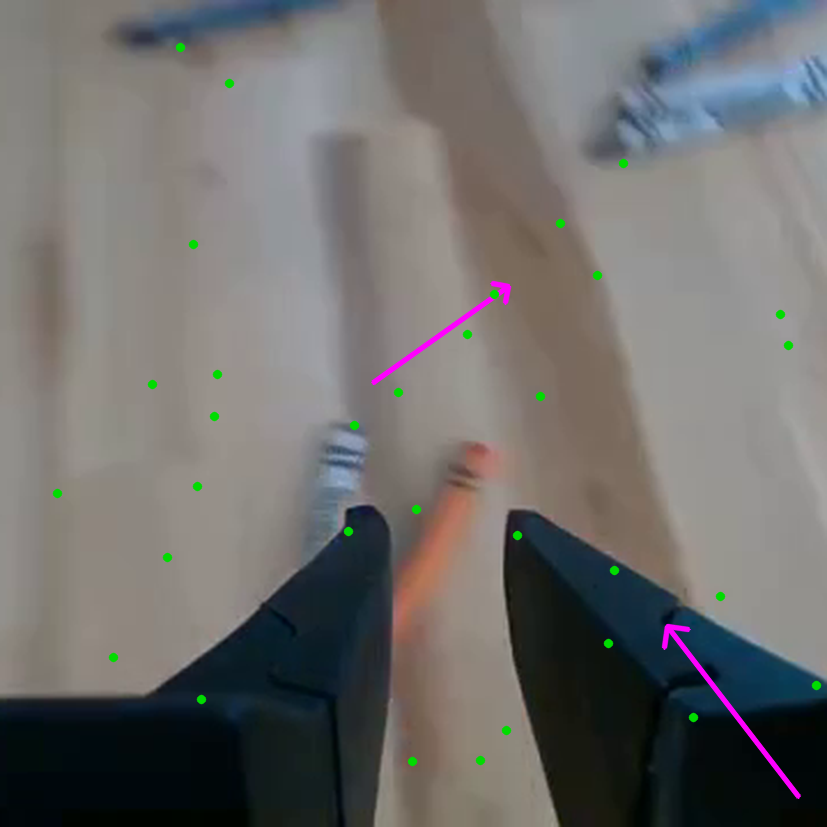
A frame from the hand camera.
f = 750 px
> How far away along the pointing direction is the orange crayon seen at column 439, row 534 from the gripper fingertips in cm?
about 9.2 centimetres
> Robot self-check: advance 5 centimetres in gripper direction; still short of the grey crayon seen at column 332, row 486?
yes
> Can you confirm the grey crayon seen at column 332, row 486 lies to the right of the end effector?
no
